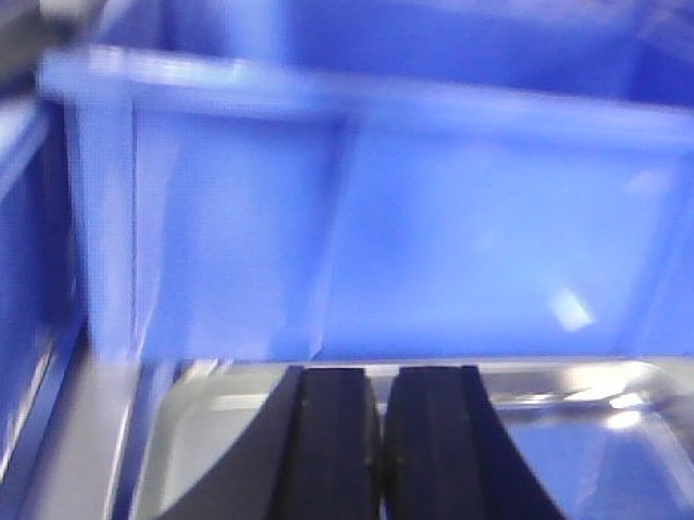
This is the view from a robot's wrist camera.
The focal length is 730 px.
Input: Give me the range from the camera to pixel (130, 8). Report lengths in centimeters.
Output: 46.7
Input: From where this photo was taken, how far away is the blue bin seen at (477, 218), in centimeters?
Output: 39.0
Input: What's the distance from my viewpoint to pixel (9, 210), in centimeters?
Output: 33.9
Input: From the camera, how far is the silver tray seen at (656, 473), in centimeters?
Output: 41.1
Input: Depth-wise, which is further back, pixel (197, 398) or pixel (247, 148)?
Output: pixel (197, 398)
